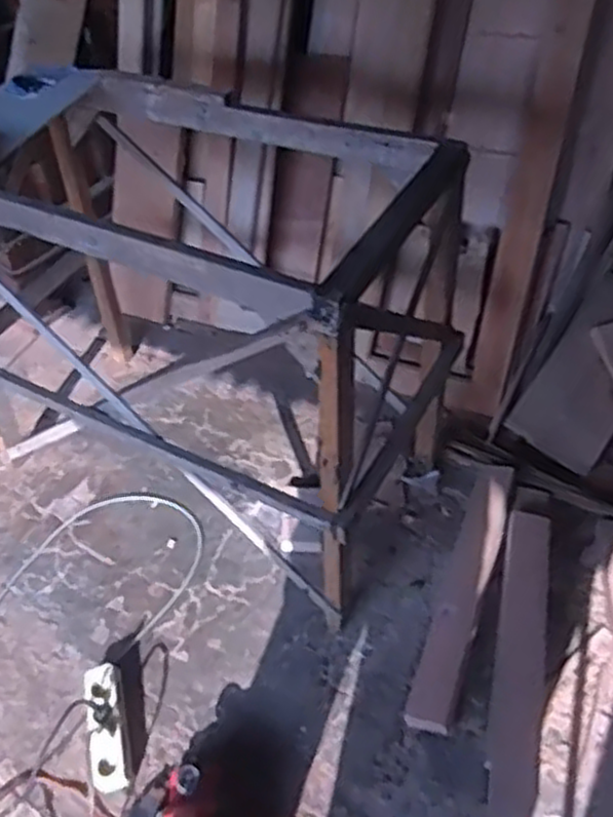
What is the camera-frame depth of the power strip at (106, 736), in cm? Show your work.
Opposite edges: (100, 664), (112, 794)
Real span across the view ≈ 22.5 cm
Span in pixels = √((112 − 100)² + (794 − 664)²) = 131 px
Focal length ≈ 770 px
Distance from the camera = focal length × real span / span in pixels = 770 × 22.5 / 131 = 132.3 cm
